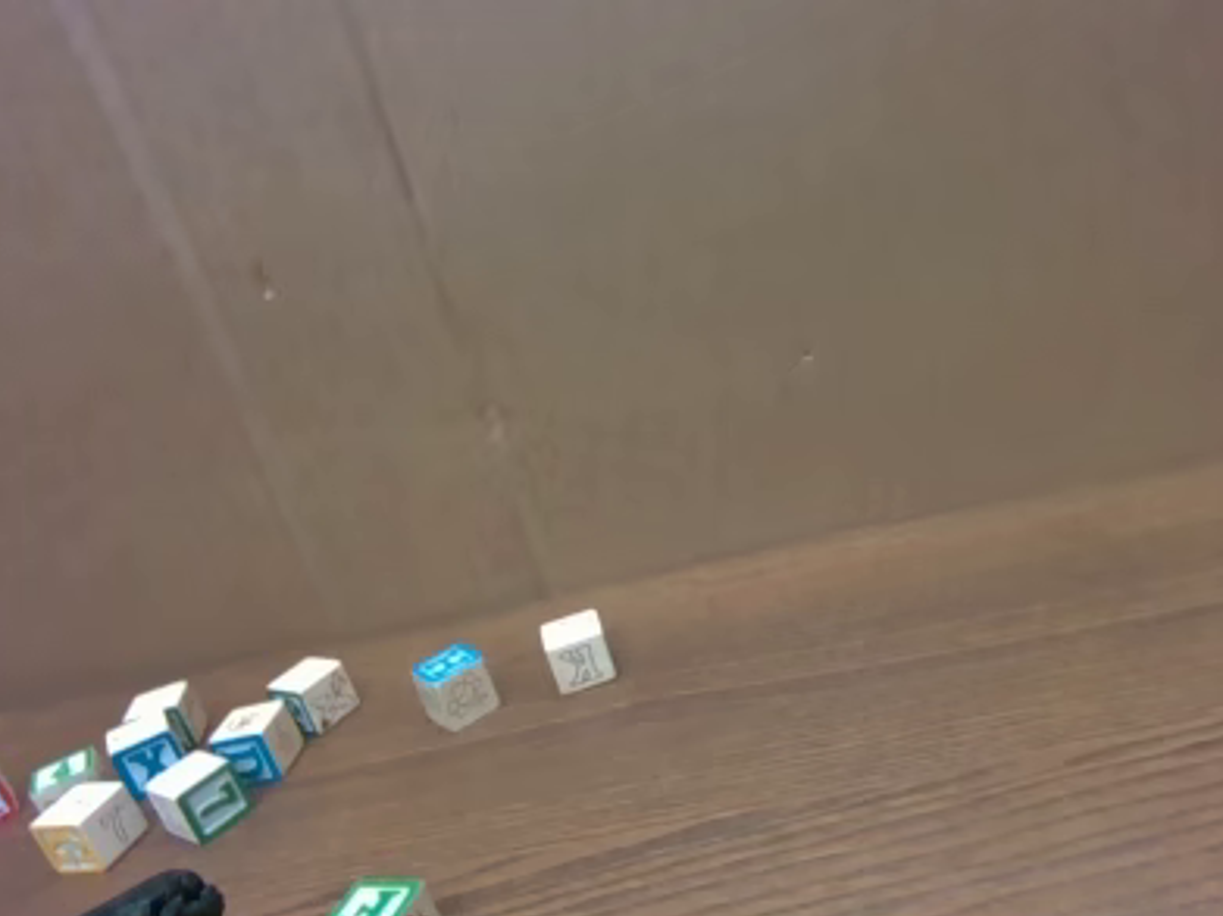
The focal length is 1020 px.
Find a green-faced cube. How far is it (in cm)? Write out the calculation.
Location: (195, 795)
Edge pixels: (176, 766), (221, 833)
Size in the image = sqrt((221 - 176)**2 + (833 - 766)**2) = 81 px
Real size ~ 3.9 cm
Depth = focal length * real size / size in the image = 1020 * 3.9 / 81 = 49.1 cm
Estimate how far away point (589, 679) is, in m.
0.523
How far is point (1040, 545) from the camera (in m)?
0.557
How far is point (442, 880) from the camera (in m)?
0.415
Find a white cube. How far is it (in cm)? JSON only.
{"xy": [570, 636], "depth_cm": 51.8}
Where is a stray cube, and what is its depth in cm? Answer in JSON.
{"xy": [455, 683], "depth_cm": 51.1}
